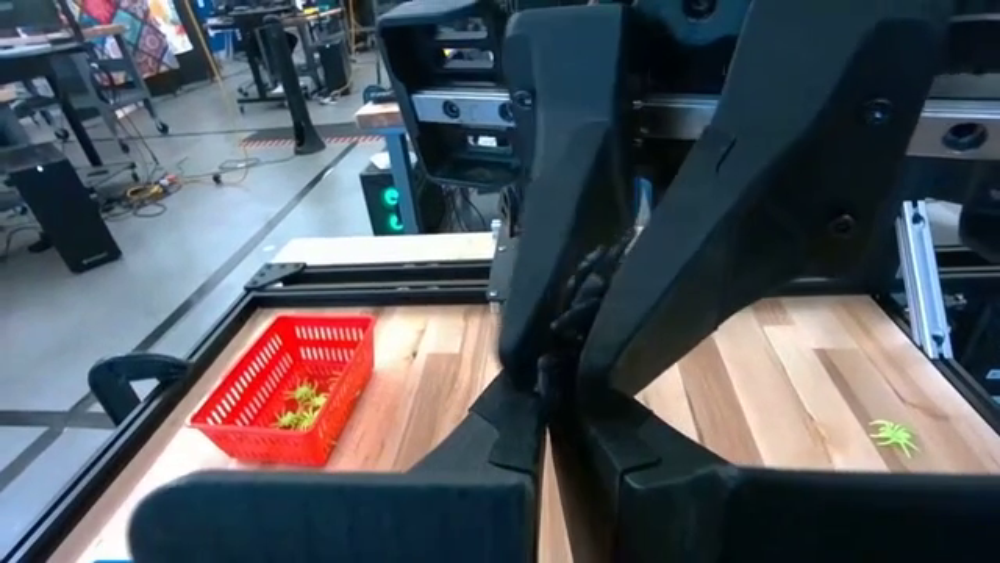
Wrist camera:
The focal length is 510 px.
(1) After a left-right mirror of this image, would the green spider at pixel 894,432 sit in the right or left half?
Solution: Left.
(2) If the goal is to get the red basket at pixel 314,351 farther from the photo's vertical midline, should I tap its right or left side?
Solution: Right.
(3) If only the right half of the picture were kept, would the green spider be cropped out?
Solution: No.
